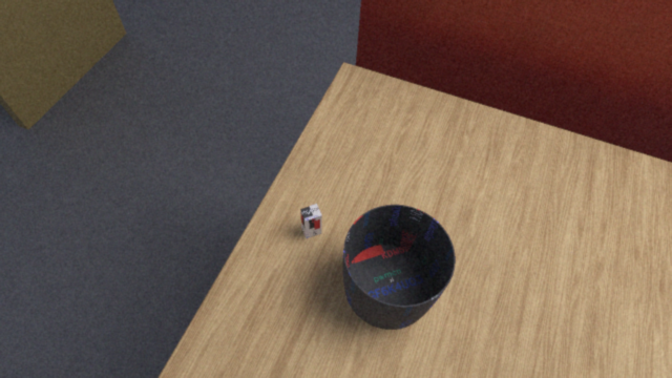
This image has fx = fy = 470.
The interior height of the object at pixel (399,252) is 10.4 centimeters.
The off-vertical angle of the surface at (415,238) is 4 degrees.
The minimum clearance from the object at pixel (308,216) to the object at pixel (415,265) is 5.8 centimeters.
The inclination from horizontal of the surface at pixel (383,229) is 87 degrees.
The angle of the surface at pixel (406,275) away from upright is 90 degrees.
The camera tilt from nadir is 33 degrees.
